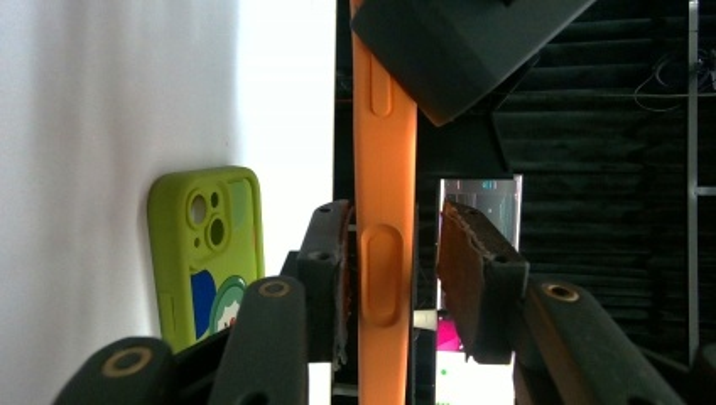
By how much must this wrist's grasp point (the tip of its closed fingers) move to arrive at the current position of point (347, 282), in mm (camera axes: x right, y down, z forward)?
(-11, 12, -29)

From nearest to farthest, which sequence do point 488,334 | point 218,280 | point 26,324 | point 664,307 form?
point 488,334
point 26,324
point 218,280
point 664,307

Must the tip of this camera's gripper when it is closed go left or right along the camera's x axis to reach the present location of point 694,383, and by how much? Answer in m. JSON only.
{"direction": "right", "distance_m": 0.040}

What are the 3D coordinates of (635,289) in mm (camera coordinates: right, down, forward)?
(1415, 444, 1854)

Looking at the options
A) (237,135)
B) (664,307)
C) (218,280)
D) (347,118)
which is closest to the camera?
(218,280)

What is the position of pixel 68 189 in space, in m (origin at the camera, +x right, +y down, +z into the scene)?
(-0.088, -0.004, 0.110)

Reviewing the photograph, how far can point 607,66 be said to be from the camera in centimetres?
181.0

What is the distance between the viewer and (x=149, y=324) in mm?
145

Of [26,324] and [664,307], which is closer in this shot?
[26,324]

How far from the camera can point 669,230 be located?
181.9cm

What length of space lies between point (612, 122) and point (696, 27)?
1.833 ft

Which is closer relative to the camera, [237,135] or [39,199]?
[39,199]

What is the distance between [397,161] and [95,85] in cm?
10.3

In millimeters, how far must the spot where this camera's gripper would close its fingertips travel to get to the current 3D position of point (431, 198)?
1306

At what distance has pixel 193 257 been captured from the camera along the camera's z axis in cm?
15.2

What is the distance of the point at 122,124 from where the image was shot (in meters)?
0.130

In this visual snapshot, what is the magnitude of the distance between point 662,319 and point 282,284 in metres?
2.439

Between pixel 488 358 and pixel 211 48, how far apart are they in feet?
0.602

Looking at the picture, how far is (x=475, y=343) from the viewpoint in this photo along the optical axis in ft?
0.247

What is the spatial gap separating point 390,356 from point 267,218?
17.0cm

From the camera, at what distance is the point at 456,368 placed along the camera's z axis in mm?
1285

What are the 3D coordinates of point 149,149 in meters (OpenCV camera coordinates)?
(-0.081, -0.021, 0.143)

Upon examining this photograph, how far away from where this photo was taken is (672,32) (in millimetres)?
1778

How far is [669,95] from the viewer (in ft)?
5.838

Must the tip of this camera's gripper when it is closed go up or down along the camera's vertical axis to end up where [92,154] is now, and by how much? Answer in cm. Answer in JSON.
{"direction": "up", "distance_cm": 2.2}

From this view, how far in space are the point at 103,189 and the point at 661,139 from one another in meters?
2.328
